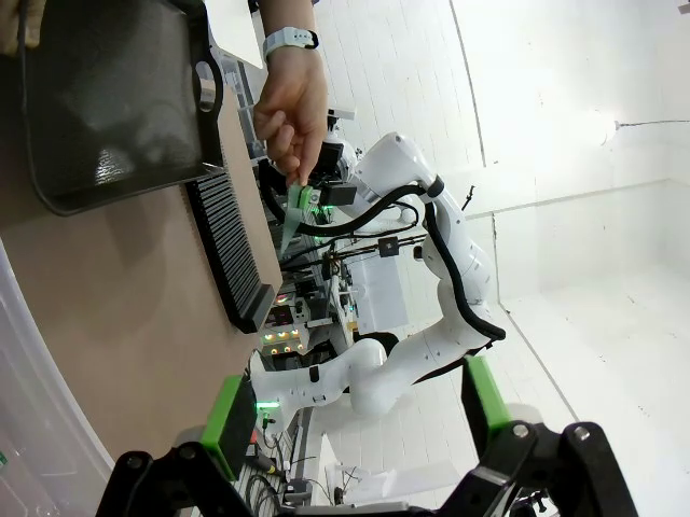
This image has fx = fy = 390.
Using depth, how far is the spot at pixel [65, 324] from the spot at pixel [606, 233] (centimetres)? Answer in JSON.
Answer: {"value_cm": 533.7}
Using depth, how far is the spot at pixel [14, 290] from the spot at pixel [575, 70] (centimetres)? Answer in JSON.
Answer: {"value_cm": 485.1}
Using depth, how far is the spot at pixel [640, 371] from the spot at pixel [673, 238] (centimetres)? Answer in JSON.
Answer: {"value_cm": 244.8}
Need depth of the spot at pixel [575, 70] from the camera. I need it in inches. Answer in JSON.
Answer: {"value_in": 137.0}
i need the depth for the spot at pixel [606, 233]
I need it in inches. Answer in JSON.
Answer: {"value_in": 165.8}
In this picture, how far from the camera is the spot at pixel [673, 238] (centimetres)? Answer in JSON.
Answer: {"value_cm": 395.8}
